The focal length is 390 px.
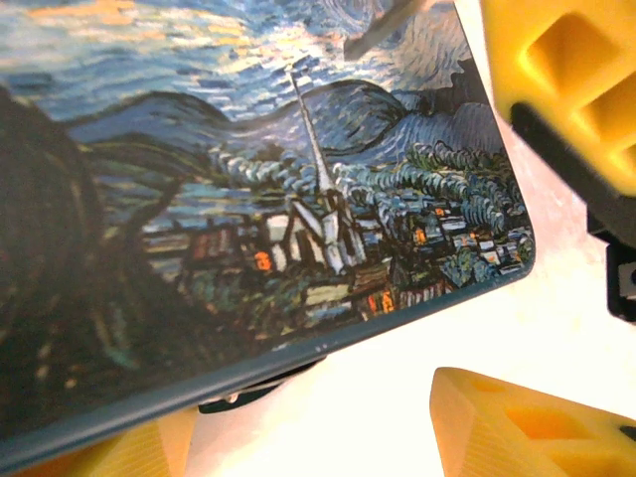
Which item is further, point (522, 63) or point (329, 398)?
point (329, 398)

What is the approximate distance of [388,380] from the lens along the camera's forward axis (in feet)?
0.525

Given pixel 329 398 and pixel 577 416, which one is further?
pixel 329 398

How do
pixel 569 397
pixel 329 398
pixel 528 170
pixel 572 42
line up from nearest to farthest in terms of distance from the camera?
pixel 572 42 < pixel 329 398 < pixel 569 397 < pixel 528 170

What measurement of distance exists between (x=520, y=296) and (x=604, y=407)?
0.370 ft

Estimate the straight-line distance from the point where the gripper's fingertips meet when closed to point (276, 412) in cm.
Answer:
4.2

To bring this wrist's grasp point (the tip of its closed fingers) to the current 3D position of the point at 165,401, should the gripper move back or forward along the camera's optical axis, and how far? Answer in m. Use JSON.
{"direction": "back", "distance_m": 0.045}

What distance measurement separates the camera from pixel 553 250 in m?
0.294

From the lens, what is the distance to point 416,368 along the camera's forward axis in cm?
17.2

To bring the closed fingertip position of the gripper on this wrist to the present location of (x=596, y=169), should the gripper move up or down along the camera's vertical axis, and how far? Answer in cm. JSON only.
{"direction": "up", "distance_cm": 4.7}

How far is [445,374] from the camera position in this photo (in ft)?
0.281

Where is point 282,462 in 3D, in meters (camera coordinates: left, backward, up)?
(0.009, -0.124, -0.071)

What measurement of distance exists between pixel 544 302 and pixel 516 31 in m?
0.247

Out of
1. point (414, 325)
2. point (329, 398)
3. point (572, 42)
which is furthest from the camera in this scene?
point (414, 325)

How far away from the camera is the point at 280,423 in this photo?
12.7cm

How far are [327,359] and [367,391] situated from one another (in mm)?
22

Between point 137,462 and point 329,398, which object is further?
point 329,398

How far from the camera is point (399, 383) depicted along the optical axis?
16.3cm

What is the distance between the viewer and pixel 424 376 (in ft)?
0.569

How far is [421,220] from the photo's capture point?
0.077 metres

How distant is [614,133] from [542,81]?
1.5 centimetres

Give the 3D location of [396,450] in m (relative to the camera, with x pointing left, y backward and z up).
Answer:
(-0.033, -0.152, -0.082)

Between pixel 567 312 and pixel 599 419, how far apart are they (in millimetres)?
252

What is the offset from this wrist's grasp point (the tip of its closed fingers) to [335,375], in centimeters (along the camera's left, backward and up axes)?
(-0.8, -5.2, -1.5)

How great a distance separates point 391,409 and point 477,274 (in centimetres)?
9.5

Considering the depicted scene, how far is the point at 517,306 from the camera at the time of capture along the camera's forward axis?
0.783 ft

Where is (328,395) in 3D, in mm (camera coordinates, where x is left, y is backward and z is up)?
(-6, -141, -55)
